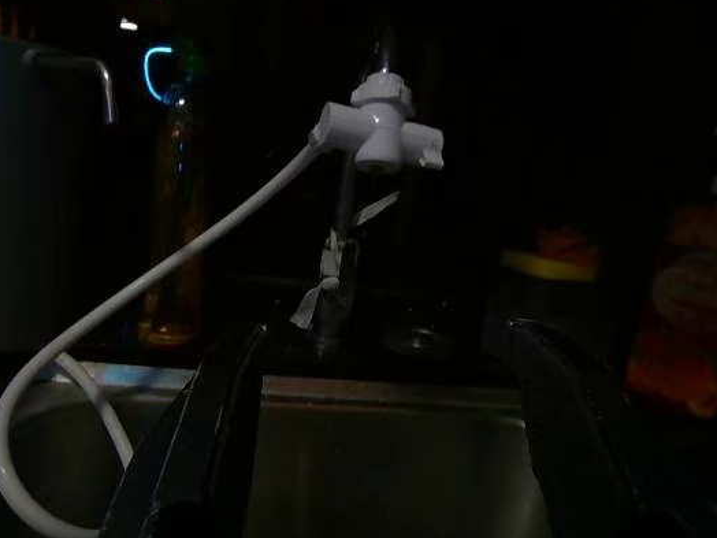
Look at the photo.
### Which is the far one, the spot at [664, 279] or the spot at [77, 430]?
spot at [664, 279]

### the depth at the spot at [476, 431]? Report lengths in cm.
51.2

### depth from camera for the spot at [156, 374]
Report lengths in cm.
47.1

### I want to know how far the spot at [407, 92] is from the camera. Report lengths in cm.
35.0

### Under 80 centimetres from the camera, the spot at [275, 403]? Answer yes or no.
yes

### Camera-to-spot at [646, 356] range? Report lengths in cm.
54.8

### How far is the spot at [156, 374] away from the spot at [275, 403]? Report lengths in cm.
10.5

